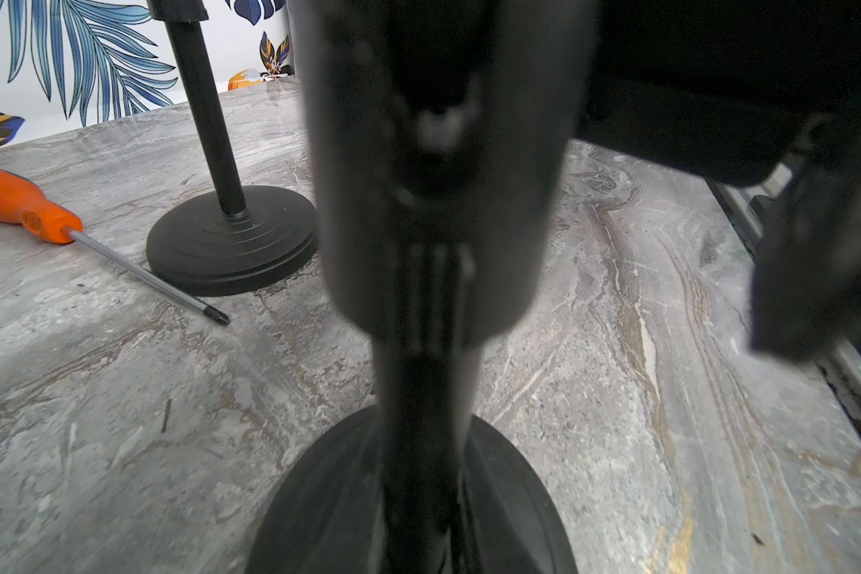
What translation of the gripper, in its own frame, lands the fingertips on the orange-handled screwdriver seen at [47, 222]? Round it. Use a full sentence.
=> Relative to the jaws and in their own frame, the orange-handled screwdriver seen at [47, 222] is 10 inches to the left, 0 inches up and 6 inches forward.
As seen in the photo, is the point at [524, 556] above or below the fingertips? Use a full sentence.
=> In the photo, the point at [524, 556] is below the fingertips.
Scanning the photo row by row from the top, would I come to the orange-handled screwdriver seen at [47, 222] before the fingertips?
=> Yes.
